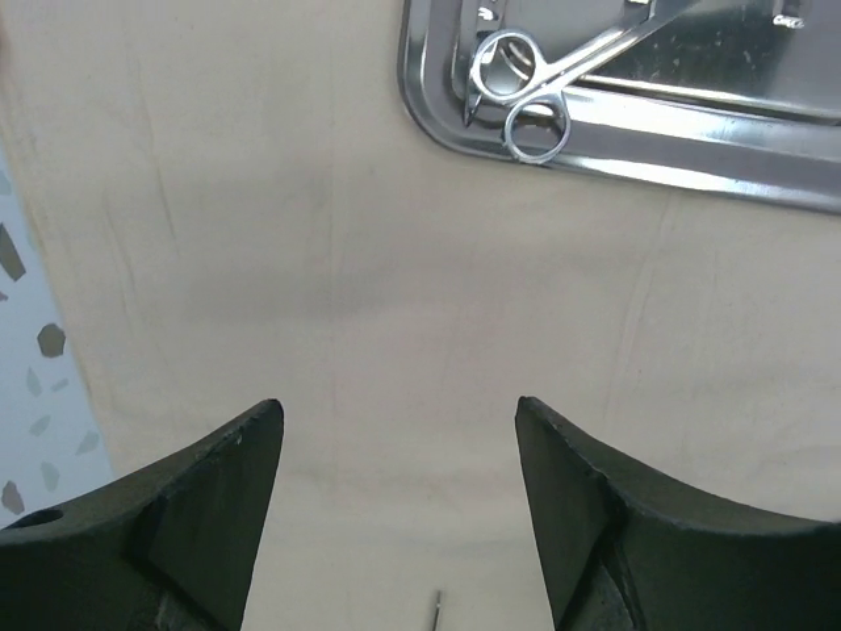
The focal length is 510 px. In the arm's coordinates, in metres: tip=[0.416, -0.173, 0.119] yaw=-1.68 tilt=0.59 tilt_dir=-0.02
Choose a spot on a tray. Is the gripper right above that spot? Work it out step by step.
Tray: at (683, 146)
Where the gripper would land: (421, 319)
Gap right in the picture: about 0.112 m
Gap up in the picture: about 0.079 m
Picture right, in the arm's axes = (cos(yaw), sin(yaw)) = (cos(-1.68), sin(-1.68)) = (-0.109, -0.994)
Picture up, in the arm's axes = (-sin(yaw), cos(yaw)) = (0.994, -0.109)
Move = gap right * picture right + gap up * picture up = 0.112 * (-0.109, -0.994) + 0.079 * (0.994, -0.109) = (0.066, -0.120) m
Goal = tip + move = (0.416, -0.173) + (0.066, -0.120) = (0.482, -0.293) m
Distance to move = sqrt(0.066^2 + (-0.120)^2) = 0.137 m
Lined up (within 0.02 m)? 0.137 >= 0.02, so no
